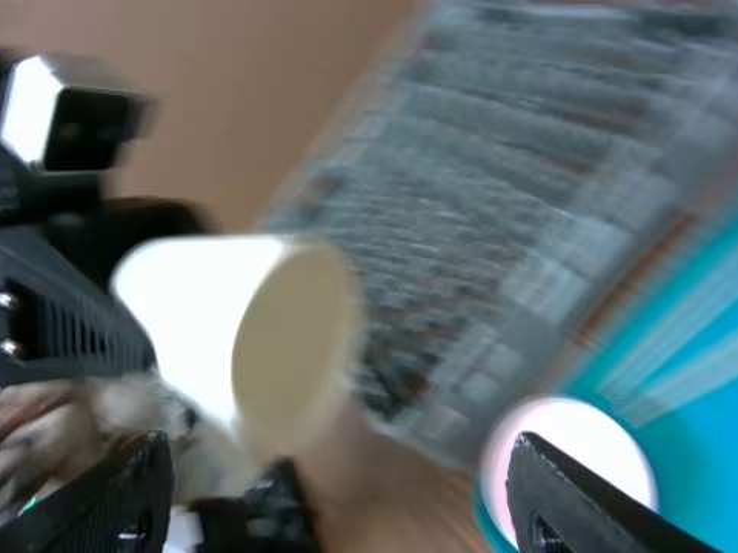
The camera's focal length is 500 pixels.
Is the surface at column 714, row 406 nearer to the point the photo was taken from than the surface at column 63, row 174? No
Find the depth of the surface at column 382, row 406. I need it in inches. About 19.3 inches
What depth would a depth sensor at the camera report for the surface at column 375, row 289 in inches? About 26.7 inches
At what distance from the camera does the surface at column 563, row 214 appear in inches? About 21.0 inches
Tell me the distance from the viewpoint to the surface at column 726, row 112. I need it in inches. About 16.4 inches
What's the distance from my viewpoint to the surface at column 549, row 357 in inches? About 18.4 inches
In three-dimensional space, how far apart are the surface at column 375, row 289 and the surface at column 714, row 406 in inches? About 15.5 inches
